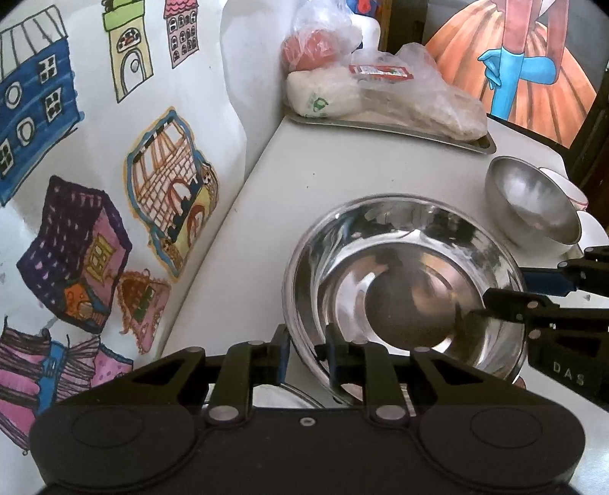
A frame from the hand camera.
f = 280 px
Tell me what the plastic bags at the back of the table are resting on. The plastic bags are resting on a metal tray.
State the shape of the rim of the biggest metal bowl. The rim of the biggest metal bowl is round.
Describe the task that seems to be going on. The gripper seems to be picking up or moving a big metal bowl on a white table.
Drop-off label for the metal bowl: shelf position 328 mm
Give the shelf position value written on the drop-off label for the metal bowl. The shelf position on the label is 328 mm.
How far apart, point to point, are the large shiny steel bowl at 404,286 and pixel 363,105? Measure in centimetres. Format: JSON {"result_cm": 24}
